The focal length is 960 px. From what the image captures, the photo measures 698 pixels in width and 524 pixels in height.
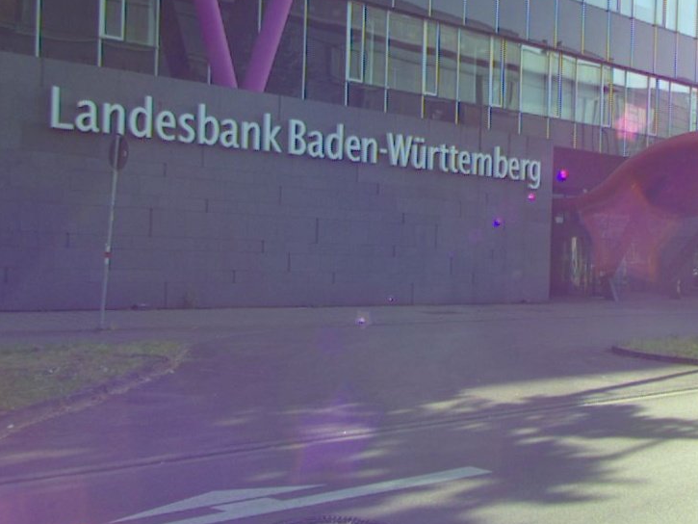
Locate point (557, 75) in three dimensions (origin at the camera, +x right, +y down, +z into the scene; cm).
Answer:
(684, -586, 3082)

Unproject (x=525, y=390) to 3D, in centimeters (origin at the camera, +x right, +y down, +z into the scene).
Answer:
(204, 143, 1091)

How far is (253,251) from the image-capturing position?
22484mm

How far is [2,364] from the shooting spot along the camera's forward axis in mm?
11436

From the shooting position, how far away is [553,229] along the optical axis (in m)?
34.4

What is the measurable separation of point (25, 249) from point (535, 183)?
15.0m

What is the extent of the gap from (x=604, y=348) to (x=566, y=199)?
16.5m

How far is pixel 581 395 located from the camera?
10835mm

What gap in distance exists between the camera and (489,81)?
2874 centimetres

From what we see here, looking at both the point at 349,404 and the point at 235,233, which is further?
the point at 235,233

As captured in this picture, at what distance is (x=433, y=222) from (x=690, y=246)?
1342 cm

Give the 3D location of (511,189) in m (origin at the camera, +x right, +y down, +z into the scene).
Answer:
(4.82, -2.07, 27.82)

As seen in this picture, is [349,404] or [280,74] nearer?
[349,404]

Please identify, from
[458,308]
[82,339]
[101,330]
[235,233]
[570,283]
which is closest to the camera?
[82,339]

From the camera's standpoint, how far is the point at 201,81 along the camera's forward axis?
2158 centimetres

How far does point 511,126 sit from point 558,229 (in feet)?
20.3

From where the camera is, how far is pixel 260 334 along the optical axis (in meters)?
16.7

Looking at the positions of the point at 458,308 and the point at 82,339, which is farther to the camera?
the point at 458,308

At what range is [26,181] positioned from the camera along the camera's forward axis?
1932 cm

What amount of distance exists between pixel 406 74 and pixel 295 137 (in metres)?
9.99

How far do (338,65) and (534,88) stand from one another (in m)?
7.85

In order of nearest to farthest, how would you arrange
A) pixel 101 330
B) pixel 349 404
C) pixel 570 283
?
pixel 349 404
pixel 101 330
pixel 570 283

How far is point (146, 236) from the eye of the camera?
68.5ft
